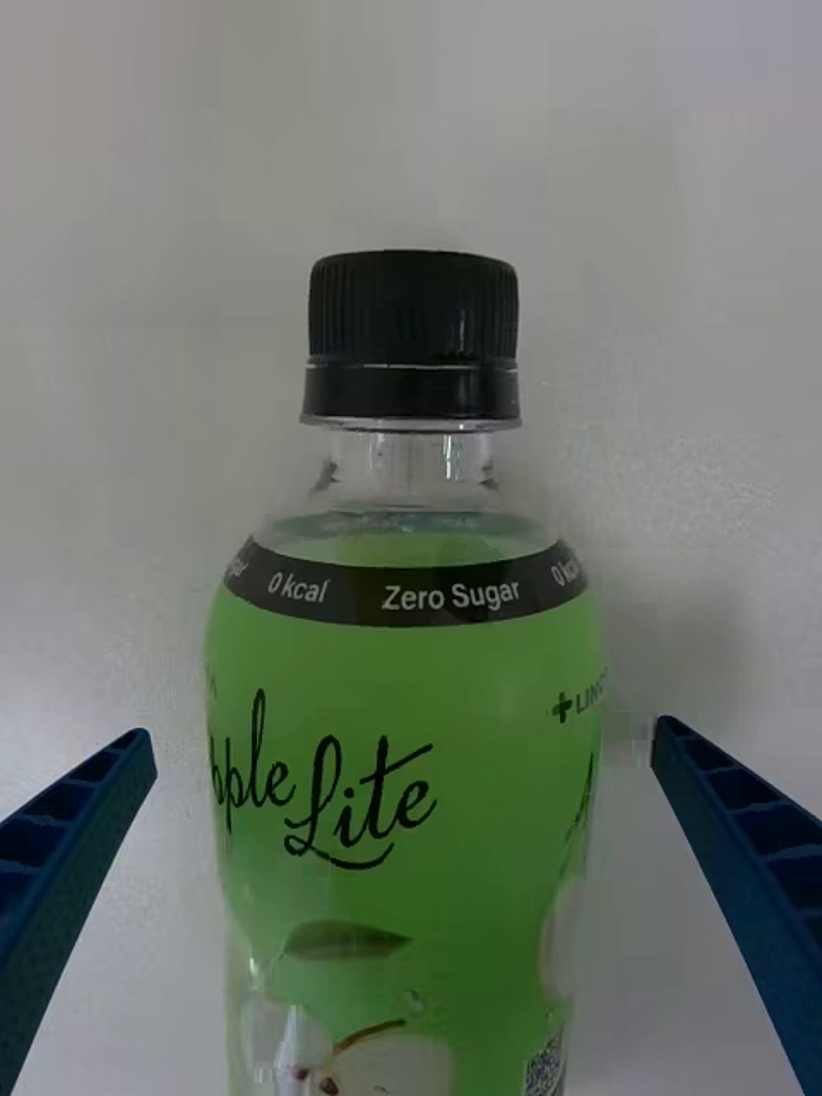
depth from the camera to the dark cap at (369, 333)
8.7 centimeters
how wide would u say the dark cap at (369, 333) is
2.8 centimeters
